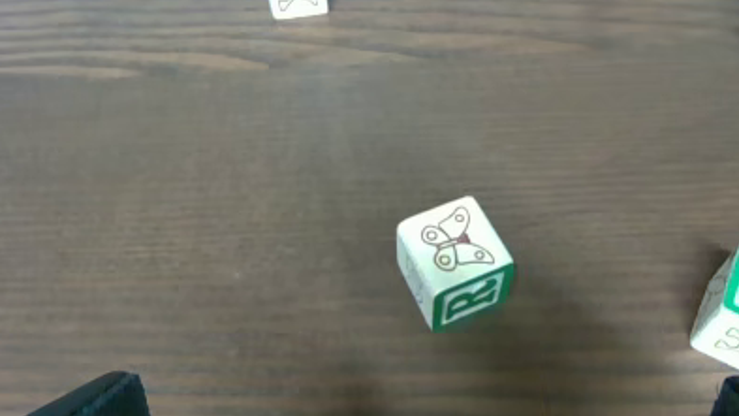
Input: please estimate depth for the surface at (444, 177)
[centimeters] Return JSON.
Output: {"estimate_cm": 25.6}
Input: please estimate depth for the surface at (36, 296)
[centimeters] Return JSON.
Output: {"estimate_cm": 23.7}
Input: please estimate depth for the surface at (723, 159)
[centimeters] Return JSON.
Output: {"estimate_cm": 25.1}
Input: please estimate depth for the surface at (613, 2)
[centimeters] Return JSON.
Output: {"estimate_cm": 31.6}
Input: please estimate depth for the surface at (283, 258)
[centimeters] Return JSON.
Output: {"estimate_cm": 23.9}
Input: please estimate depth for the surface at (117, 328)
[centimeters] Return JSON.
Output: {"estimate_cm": 22.7}
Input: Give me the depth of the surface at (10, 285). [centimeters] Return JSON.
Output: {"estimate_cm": 24.1}
